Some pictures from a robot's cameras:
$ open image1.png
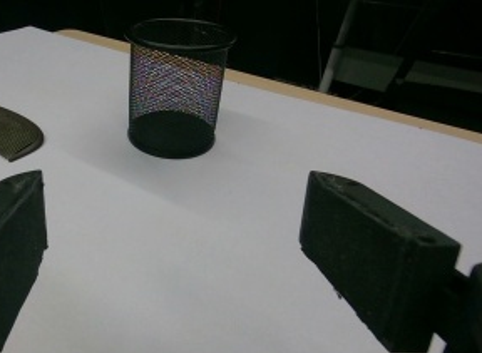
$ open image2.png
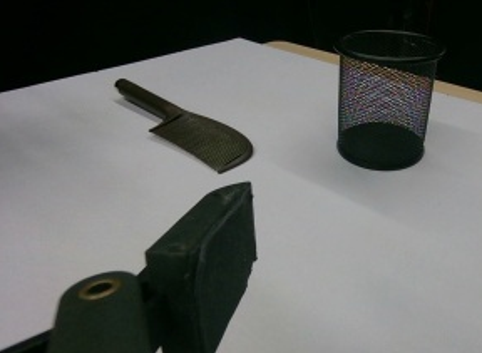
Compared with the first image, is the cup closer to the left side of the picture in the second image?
no
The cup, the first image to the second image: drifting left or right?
right
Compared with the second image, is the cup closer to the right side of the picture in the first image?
no
